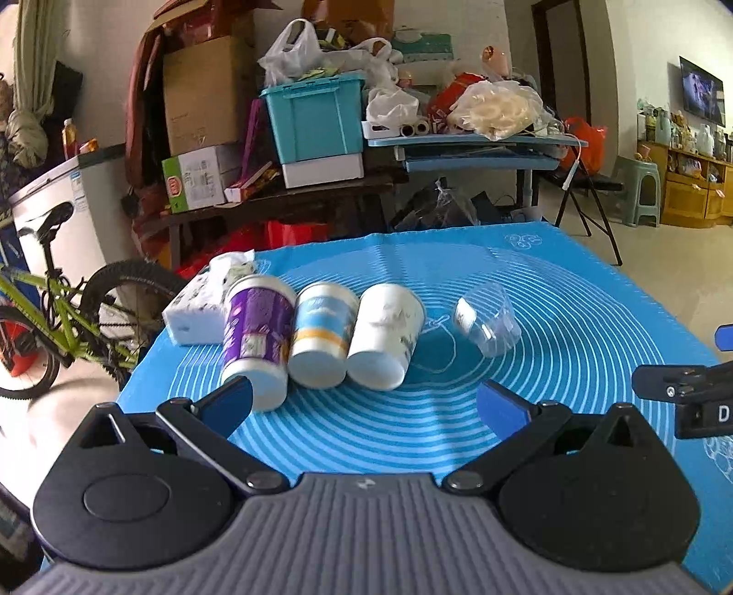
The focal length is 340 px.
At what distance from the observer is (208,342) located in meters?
0.369

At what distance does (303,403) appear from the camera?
283 millimetres

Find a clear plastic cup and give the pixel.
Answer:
(488,318)

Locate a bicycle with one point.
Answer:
(55,316)

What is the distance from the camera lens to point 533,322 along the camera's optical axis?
347mm

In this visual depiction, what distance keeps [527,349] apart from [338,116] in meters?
0.938

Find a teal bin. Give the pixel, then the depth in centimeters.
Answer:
(316,119), 96.4 centimeters

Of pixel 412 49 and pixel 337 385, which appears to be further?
pixel 412 49

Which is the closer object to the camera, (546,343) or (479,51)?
(546,343)

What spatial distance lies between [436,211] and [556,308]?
0.739 m

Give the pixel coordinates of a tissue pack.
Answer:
[206, 298]

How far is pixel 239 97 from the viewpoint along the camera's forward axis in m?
0.972

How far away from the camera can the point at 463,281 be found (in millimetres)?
446

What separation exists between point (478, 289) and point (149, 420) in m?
0.293

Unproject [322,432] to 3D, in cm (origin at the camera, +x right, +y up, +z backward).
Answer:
(-3.5, -10.4, -25.4)

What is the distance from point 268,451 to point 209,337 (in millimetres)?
179

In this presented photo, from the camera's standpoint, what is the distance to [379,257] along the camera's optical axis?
538 millimetres

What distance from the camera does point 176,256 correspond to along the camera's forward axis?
3.739 ft

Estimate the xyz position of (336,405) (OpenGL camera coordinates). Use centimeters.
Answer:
(-2.6, -8.9, -27.9)

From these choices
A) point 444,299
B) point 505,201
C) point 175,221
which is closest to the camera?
point 444,299

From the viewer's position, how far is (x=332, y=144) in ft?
3.320

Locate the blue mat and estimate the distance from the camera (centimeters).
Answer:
(573, 321), 33.7 centimeters
